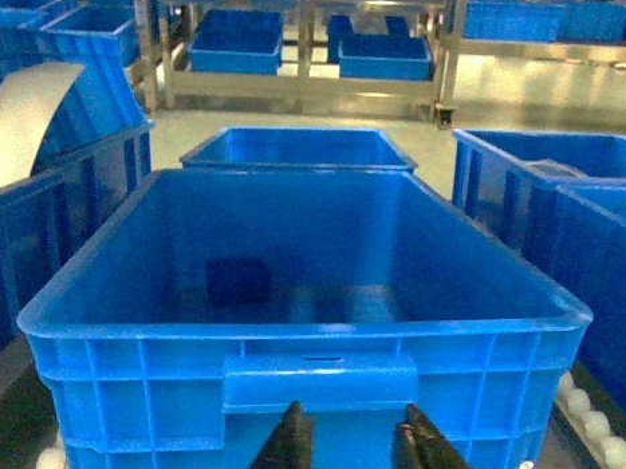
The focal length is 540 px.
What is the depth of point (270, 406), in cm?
27.8
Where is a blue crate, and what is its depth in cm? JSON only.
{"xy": [239, 148], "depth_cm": 106.4}
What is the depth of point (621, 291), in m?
0.521
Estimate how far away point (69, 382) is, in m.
0.284
